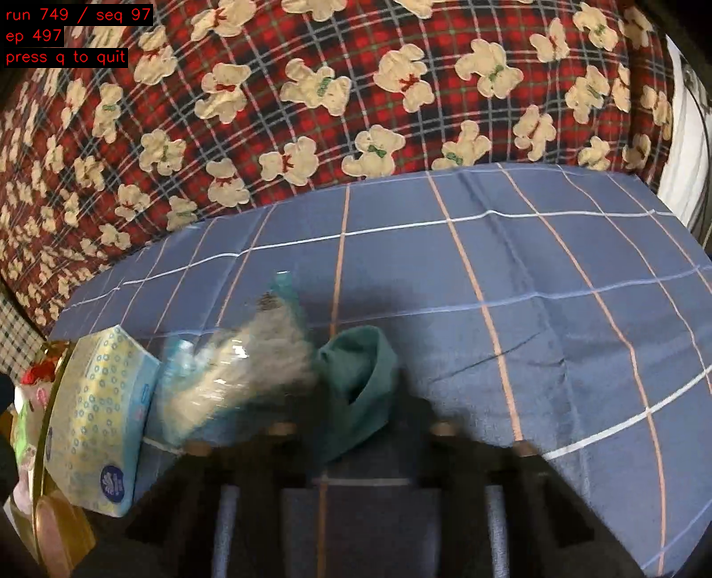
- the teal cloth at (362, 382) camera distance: 10.6 cm.
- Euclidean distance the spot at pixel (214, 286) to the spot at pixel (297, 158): 17.0 cm.
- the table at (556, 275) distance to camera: 14.7 cm.
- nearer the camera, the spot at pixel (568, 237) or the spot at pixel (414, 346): The spot at pixel (414, 346).
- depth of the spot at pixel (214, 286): 22.0 cm.
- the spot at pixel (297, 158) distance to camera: 27.2 cm.
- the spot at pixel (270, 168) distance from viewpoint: 27.8 cm.
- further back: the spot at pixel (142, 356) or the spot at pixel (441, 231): The spot at pixel (441, 231).
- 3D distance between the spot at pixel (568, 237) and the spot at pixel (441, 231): 11.0 cm.
